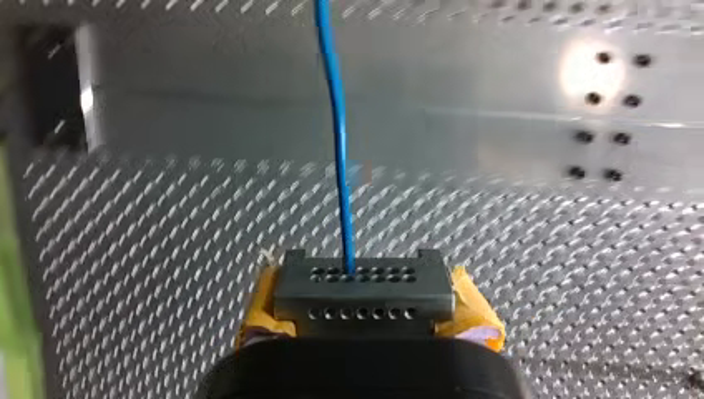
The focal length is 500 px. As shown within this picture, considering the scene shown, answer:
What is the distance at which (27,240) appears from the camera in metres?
0.473

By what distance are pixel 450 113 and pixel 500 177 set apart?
0.228 feet

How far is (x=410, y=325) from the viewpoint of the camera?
0.112m

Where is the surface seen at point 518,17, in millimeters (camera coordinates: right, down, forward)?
(125, -149, 381)

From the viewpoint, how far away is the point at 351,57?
1.310ft

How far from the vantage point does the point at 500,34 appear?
0.386m

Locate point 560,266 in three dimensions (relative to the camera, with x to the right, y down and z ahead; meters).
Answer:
(0.185, 0.048, 0.450)

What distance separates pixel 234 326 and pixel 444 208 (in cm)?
23.2

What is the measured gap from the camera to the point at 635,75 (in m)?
0.389

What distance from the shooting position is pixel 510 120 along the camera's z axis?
1.336 ft

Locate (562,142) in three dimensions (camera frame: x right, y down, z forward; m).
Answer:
(0.170, -0.058, 0.410)

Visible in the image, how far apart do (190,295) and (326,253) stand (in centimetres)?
14.0

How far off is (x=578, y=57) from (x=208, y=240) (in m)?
0.348

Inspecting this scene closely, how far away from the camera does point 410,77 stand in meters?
0.401

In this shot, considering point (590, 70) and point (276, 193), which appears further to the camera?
point (276, 193)

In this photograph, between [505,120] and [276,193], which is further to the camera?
[276,193]

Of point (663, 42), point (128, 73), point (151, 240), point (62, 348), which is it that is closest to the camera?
point (663, 42)

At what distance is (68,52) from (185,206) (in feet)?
0.507

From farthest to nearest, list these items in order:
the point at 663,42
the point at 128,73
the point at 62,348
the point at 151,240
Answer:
the point at 62,348
the point at 151,240
the point at 128,73
the point at 663,42

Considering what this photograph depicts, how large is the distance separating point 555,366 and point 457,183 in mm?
209

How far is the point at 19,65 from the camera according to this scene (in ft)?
1.372

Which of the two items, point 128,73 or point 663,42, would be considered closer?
point 663,42

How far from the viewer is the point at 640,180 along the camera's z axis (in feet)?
1.367
